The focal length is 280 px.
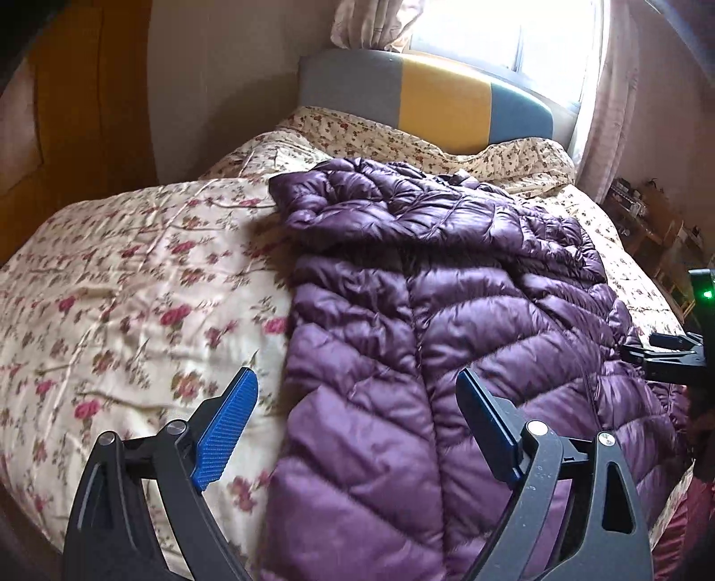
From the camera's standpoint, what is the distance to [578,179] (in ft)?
3.29

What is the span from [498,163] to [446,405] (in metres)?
1.06

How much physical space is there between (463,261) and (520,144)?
102.8 cm

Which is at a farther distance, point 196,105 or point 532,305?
point 196,105

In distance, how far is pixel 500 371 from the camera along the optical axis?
165 millimetres

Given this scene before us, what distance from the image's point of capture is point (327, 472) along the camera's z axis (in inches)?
4.43

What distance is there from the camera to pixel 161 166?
1183 millimetres

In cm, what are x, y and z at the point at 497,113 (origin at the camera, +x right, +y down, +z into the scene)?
(56.1, -73.5, 81.3)

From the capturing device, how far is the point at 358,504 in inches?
4.00

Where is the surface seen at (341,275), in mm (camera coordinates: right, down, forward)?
(-12, -17, 218)

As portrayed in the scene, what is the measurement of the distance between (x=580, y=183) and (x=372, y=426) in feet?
5.31

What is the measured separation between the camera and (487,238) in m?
0.26

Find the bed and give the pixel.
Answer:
(112, 277)

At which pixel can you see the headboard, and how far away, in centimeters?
[429,107], 80.5 centimeters

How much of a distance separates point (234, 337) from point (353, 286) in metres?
0.10

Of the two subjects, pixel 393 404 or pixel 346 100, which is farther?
pixel 346 100

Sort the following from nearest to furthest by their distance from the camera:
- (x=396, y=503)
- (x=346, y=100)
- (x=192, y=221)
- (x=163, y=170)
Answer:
(x=396, y=503)
(x=192, y=221)
(x=346, y=100)
(x=163, y=170)

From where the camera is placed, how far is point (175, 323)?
0.18m

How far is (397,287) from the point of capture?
0.708 feet
